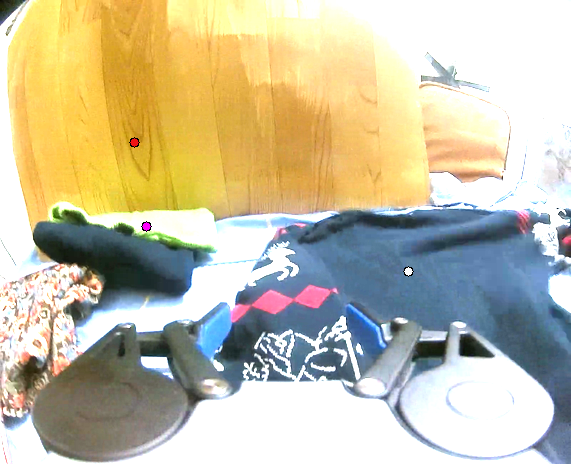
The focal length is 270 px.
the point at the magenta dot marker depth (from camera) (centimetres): 28.4
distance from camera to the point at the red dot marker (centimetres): 34.3
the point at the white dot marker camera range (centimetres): 24.3
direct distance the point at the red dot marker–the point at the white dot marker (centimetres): 41.6
